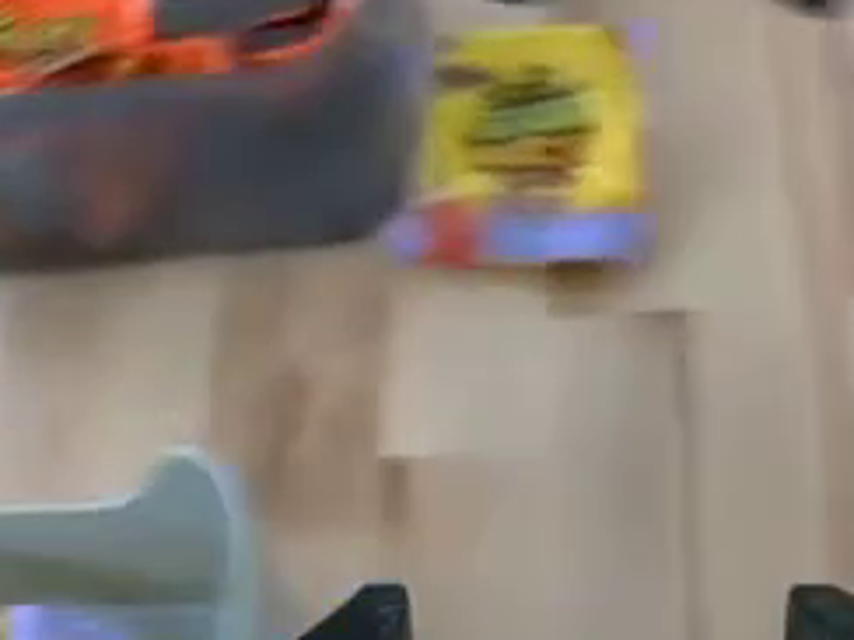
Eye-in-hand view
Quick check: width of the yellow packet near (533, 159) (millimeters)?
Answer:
67
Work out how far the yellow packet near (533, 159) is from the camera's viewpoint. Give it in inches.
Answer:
13.4
